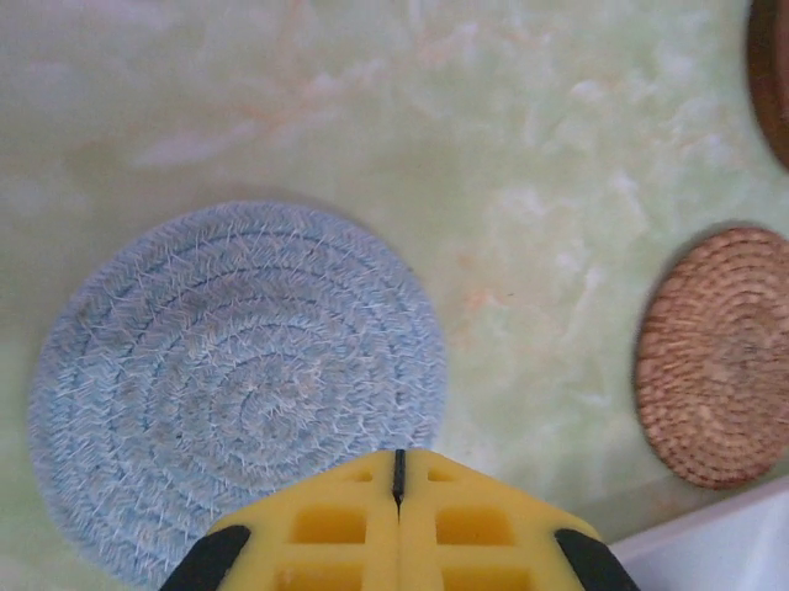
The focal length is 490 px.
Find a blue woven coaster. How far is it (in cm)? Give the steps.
Position in the image: (255, 347)
Edge pixels: (35, 470), (412, 274)
Apparent span = √((412 - 35)² + (470 - 274)²) = 425 px
Physical span ≈ 10.4 cm
Distance = focal length × physical span / apparent span = 490 × 10.4 / 425 = 12.0 cm
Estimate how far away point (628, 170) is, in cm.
17.1
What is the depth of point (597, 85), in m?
0.16
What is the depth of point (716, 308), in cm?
18.7
